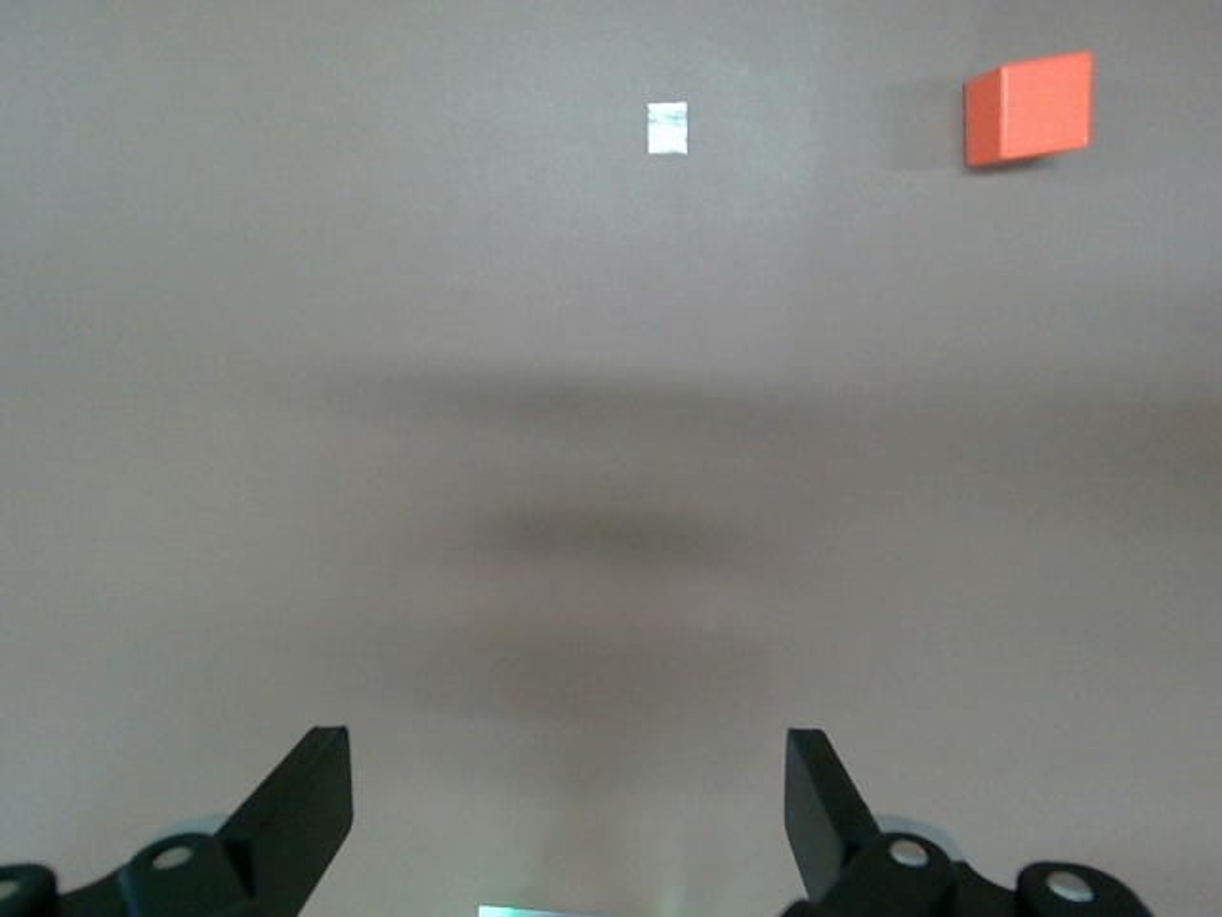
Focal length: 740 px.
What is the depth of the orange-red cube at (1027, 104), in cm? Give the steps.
True size ≈ 5.1 cm
Edges: (1020, 62), (1036, 156)
Size in the image = √((1036 − 1020)² + (156 − 62)²) = 95 px
Distance = focal length × true size ÷ size in the image = 740 × 5.1 ÷ 95 = 39.7 cm
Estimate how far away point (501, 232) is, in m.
0.483
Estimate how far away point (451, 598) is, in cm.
56.3
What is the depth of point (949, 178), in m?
0.467
